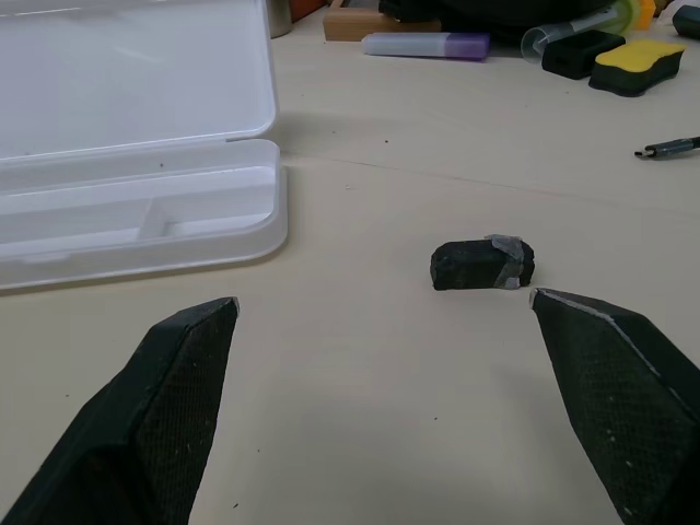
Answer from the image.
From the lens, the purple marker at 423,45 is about 38.8 cm away.
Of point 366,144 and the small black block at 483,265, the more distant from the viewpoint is point 366,144.
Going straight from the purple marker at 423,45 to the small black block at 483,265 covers 29.3 cm.
